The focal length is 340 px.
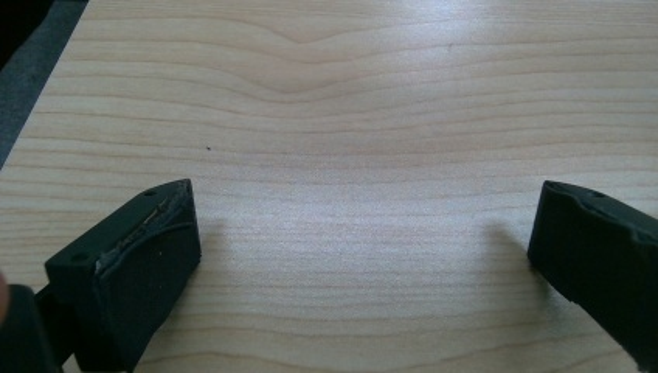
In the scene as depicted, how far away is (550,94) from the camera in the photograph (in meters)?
0.119

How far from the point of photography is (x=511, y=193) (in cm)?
10.4

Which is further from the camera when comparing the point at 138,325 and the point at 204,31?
the point at 204,31

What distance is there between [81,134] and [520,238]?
14.4 cm

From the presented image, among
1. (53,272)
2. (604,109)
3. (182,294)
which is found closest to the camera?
(53,272)

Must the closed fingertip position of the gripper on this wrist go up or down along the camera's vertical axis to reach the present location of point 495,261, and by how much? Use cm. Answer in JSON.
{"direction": "down", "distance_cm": 1.9}

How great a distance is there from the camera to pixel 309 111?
0.117 metres

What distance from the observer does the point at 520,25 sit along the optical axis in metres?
0.133

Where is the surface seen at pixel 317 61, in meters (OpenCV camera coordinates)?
(-0.004, -0.047, 0.126)

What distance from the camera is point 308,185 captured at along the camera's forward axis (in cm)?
10.5

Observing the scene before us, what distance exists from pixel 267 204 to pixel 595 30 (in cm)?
14.4

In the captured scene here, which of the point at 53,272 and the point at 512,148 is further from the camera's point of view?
the point at 512,148

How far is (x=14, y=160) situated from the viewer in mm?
109

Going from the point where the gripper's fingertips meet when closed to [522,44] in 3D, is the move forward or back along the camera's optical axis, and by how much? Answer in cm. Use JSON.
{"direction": "forward", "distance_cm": 1.8}

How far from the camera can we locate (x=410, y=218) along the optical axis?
100 millimetres

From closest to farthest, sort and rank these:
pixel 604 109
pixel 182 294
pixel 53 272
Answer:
pixel 53 272
pixel 182 294
pixel 604 109

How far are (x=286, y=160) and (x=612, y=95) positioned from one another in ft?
0.385

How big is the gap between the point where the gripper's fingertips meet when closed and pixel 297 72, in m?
0.051

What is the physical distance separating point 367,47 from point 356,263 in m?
0.083

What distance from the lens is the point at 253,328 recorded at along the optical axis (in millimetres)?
88

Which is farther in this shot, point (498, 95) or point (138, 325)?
point (498, 95)

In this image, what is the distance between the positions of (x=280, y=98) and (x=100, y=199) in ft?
0.216

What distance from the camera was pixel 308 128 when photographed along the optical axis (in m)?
0.114

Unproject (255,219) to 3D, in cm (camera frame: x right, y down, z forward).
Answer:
(-2.2, 1.0, 10.1)

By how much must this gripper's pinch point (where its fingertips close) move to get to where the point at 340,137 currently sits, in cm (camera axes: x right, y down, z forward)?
(-0.6, -1.8, 0.1)

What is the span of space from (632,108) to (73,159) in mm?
190

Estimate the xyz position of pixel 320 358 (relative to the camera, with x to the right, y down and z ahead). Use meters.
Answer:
(-0.002, 0.043, 0.085)
